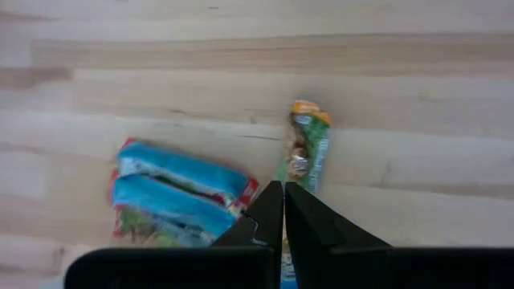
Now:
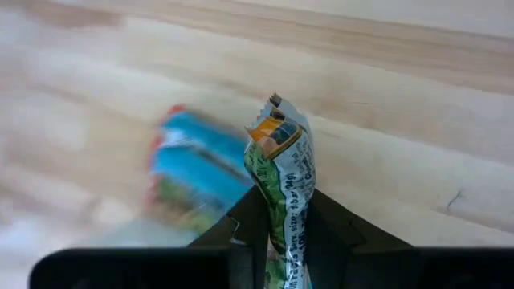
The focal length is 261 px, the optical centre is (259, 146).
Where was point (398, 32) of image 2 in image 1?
[303, 44]
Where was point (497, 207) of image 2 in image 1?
[421, 173]
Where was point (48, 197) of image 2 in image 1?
[12, 256]
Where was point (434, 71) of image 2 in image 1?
[339, 69]
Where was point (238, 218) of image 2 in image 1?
on the gripper
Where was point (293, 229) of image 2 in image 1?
moved
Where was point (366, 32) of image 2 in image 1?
[278, 48]
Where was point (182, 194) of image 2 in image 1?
[145, 220]
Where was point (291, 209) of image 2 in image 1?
moved
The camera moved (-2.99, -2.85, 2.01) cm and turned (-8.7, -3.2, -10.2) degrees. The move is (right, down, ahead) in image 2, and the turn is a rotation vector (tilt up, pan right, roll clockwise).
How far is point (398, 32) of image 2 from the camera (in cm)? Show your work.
In image 1: (303, 44)
Lens distortion: small
With the camera's turn undone = (303, 44) rotated by (8.7, 3.2, 10.2) degrees = (345, 5)
Disparity in x = 345 - 398 = -53 px
Pixels from centre = 345 - 259 = 86 px
Depth = (focal length × move right - pixels from centre × move ahead) / disparity = (261 × (-2.99) - 86 × 2.01) / (-53) = (-780.39 - 172.86) / (-53) = -953.25 / (-53) = 18.0 cm
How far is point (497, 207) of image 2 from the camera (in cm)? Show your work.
In image 1: (421, 173)
Lens distortion: small
With the camera's turn undone = (421, 173) rotated by (8.7, 3.2, 10.2) degrees = (436, 164)
Disparity in x = 436 - 497 = -61 px
Pixels from centre = 436 - 259 = 177 px
Depth = (focal length × move right - pixels from centre × move ahead) / disparity = (261 × (-2.99) - 177 × 2.01) / (-61) = (-780.39 - 355.77) / (-61) = -1136.16 / (-61) = 18.6 cm
